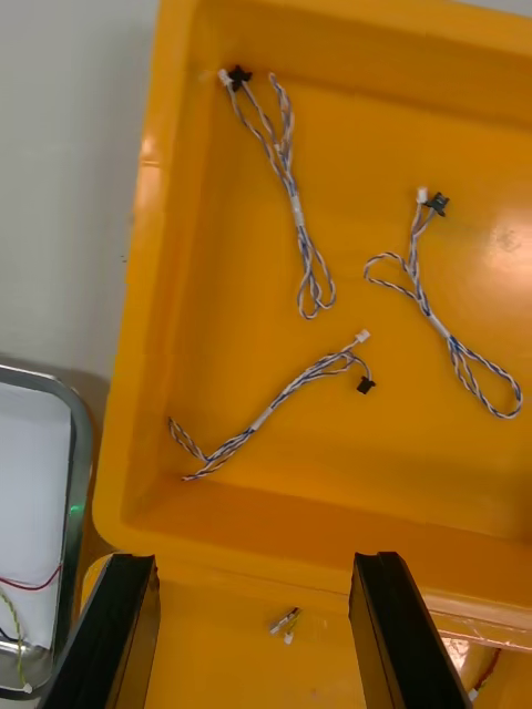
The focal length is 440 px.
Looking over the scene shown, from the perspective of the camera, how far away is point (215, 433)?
0.305 m

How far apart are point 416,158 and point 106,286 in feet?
0.695

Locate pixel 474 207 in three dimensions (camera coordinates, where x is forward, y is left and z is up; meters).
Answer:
(0.269, -0.135, 0.091)

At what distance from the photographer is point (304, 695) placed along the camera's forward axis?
1.144ft

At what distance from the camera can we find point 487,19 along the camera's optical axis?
0.196 metres

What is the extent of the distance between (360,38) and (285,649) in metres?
0.408

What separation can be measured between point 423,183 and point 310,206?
0.231ft

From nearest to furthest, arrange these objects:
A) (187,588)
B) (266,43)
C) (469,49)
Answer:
(469,49)
(266,43)
(187,588)

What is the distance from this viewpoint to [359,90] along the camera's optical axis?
0.256 metres

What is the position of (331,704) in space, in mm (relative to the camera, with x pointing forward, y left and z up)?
(350, -61, -283)

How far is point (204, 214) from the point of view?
27.5cm

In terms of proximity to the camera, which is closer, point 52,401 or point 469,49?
point 469,49

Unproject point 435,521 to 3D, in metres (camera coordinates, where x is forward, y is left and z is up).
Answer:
(0.315, -0.129, -0.121)

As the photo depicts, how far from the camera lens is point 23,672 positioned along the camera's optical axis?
1.079 ft

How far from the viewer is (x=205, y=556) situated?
25.4 cm

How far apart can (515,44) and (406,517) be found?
28.6cm

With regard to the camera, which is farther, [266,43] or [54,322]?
[54,322]

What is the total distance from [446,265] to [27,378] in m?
0.280

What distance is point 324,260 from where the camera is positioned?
27.8 cm

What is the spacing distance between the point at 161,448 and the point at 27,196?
18.8 centimetres

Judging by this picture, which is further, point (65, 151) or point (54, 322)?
point (54, 322)

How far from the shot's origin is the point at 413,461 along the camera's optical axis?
305 mm

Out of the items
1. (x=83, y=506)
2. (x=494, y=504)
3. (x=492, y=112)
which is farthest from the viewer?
(x=494, y=504)
